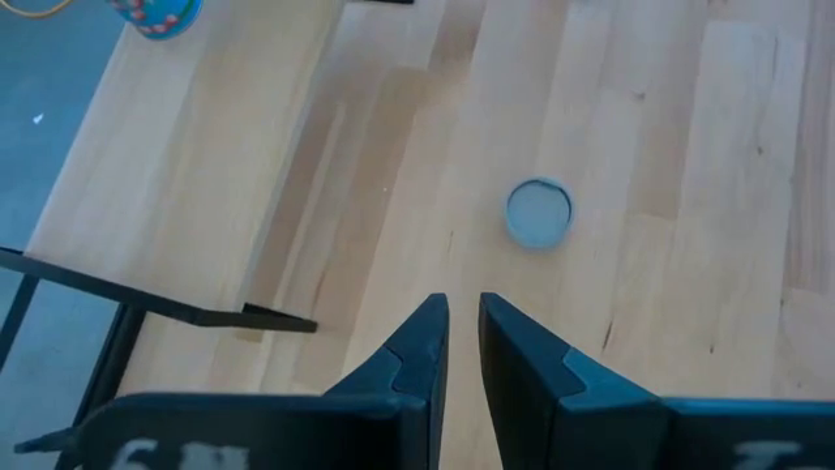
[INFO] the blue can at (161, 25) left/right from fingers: left: 23.2 cm
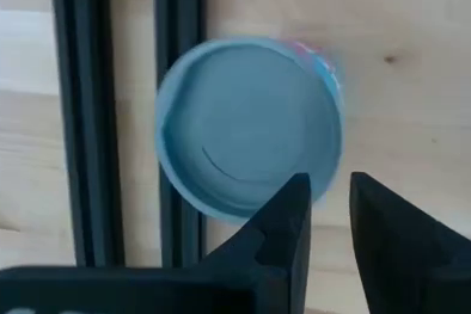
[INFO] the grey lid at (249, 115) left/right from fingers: left: 2.5 cm
